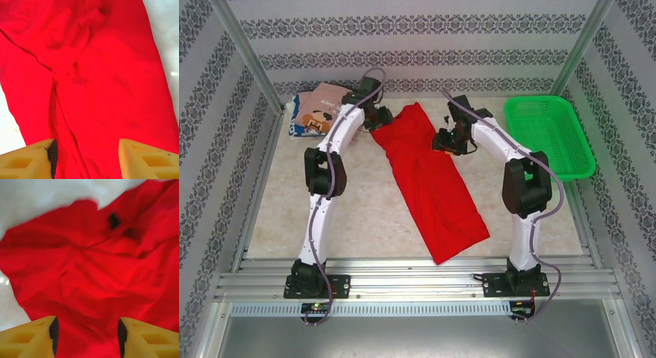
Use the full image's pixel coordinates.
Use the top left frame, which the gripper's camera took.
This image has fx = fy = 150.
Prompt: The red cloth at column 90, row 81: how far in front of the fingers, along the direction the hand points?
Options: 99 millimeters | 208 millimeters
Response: 99 millimeters

